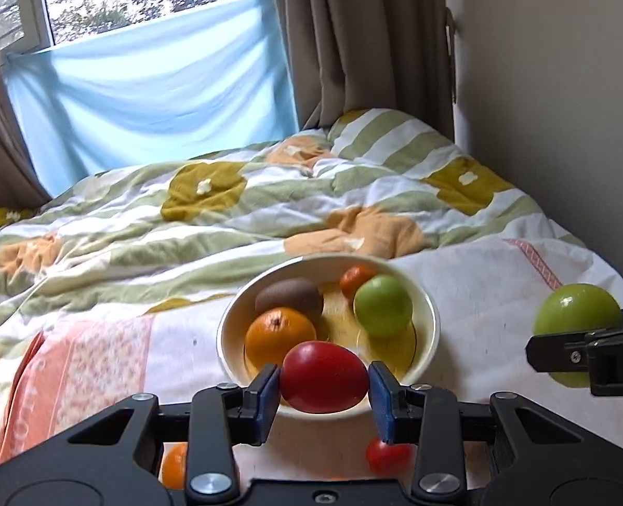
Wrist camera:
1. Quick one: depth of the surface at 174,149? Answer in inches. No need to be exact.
roughly 59 inches
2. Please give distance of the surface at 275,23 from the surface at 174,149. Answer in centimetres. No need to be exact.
roughly 65 centimetres
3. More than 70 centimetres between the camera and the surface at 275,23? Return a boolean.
true
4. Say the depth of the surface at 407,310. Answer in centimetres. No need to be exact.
roughly 33 centimetres
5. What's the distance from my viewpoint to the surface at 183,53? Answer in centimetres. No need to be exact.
roughly 131 centimetres
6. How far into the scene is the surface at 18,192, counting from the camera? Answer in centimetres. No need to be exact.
roughly 126 centimetres
